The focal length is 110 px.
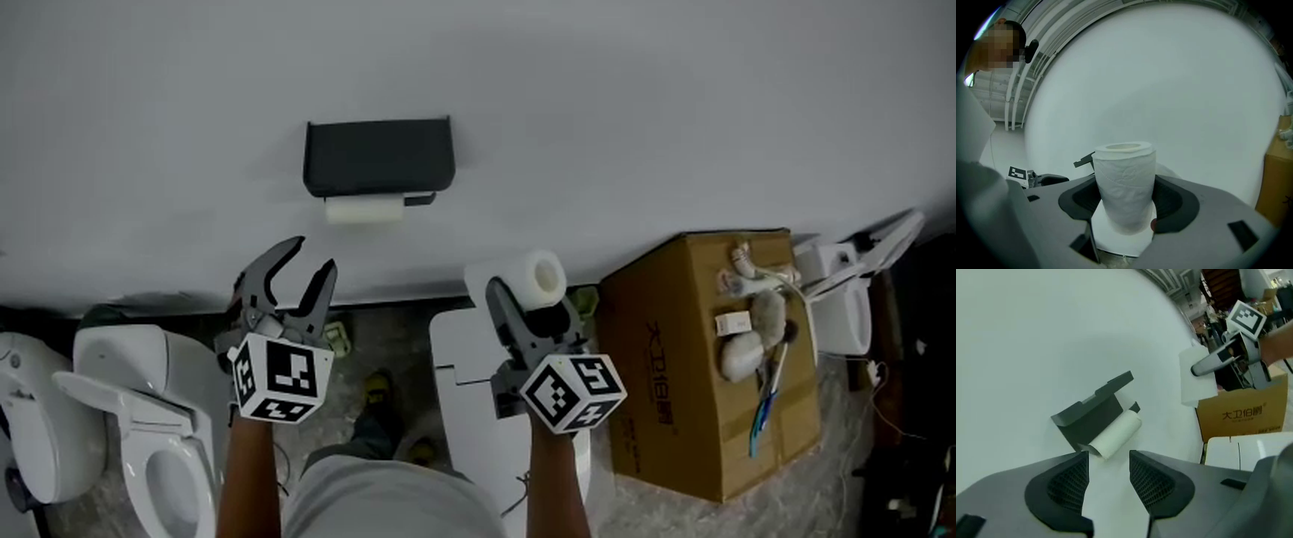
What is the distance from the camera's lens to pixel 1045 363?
19.1cm

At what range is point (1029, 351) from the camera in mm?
166

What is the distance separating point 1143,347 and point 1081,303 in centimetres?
32.6

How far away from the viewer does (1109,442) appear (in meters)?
0.216

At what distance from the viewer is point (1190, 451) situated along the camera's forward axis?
2.538 feet

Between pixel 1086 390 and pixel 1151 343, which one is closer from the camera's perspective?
pixel 1086 390

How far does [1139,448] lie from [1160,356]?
507 millimetres

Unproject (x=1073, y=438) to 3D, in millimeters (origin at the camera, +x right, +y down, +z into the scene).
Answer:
(-108, 77, 211)

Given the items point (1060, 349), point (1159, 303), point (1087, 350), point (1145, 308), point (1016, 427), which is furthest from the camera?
point (1159, 303)

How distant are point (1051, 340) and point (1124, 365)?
0.237 m

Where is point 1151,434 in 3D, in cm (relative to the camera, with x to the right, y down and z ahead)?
(10.7, 12.3, 42.6)

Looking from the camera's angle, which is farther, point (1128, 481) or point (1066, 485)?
point (1128, 481)

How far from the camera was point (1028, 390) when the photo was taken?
165 millimetres

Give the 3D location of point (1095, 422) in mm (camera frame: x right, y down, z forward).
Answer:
(-67, 45, 246)

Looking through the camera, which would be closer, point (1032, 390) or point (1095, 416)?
point (1032, 390)

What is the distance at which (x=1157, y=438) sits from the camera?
455 millimetres

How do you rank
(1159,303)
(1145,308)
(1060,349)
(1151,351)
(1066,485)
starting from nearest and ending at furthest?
1. (1066,485)
2. (1060,349)
3. (1151,351)
4. (1145,308)
5. (1159,303)

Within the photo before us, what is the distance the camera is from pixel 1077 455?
0.081 metres

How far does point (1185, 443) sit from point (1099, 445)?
0.698 m

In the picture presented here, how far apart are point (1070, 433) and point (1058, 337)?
0.236m

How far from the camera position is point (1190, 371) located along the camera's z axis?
0.214 metres

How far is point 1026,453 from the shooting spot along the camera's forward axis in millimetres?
151

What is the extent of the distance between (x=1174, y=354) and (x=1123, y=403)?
2.457ft
